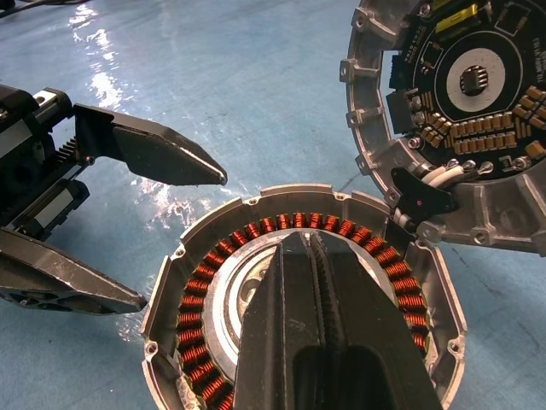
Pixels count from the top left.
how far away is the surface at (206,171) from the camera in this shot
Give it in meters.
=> 0.140 m
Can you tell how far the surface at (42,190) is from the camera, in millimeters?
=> 142 mm
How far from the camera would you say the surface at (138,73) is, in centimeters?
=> 31.3 cm
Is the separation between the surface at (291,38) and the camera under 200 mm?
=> No
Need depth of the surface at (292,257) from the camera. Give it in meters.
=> 0.080 m
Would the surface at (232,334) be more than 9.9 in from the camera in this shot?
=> No
